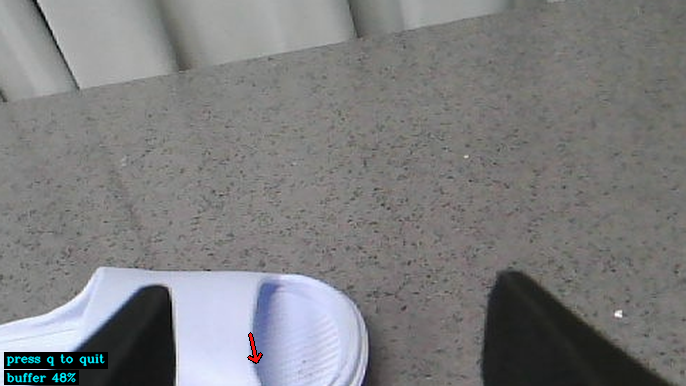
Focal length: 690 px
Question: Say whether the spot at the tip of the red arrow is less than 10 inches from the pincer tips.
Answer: yep

